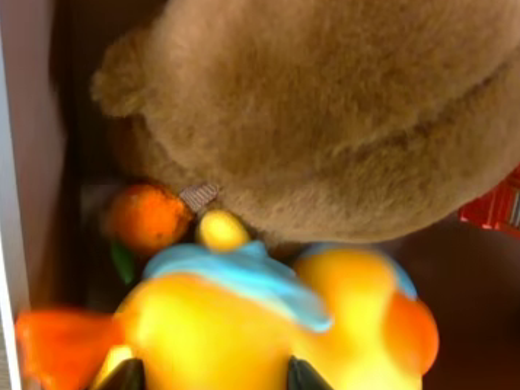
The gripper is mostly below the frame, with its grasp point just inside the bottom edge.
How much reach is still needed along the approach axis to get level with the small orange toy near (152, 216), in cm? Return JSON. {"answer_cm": 4.8}
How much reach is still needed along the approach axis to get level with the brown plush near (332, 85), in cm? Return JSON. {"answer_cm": 3.2}
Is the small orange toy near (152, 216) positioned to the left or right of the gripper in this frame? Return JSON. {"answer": "left"}
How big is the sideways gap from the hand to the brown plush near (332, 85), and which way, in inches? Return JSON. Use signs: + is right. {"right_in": 1.0}
